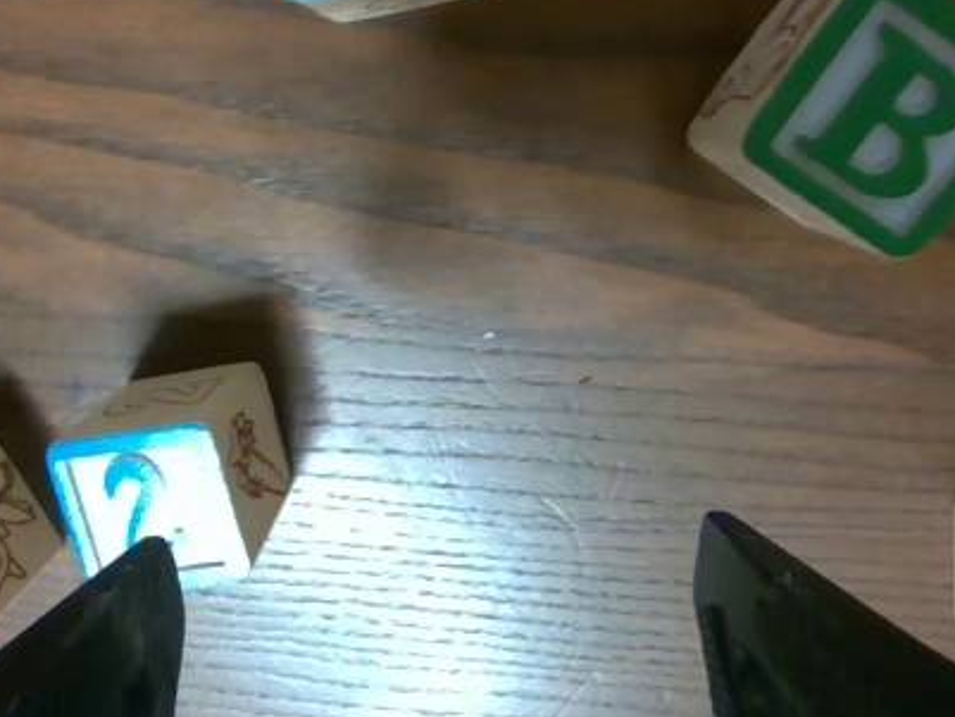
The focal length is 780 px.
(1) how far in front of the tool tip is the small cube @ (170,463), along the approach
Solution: Approximately 3 centimeters.
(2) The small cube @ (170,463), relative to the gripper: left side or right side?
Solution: Left!
